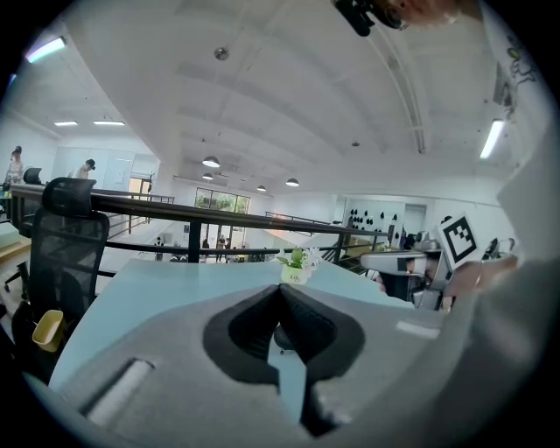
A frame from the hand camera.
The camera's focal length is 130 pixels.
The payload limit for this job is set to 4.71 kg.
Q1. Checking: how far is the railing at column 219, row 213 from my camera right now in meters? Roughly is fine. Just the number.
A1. 0.7

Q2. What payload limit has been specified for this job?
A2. 4.71 kg

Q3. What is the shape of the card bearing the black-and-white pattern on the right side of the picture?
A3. The card is square.

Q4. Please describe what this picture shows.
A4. A fisheye view from behind a gripper with dark fingers shows a pale blue-green table holding a small potted plant, with an office chair, dark railings and a bright, white-walled interior beyond.

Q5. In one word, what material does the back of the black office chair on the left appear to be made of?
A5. Mesh

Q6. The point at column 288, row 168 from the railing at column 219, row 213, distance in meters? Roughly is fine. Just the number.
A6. 5.7

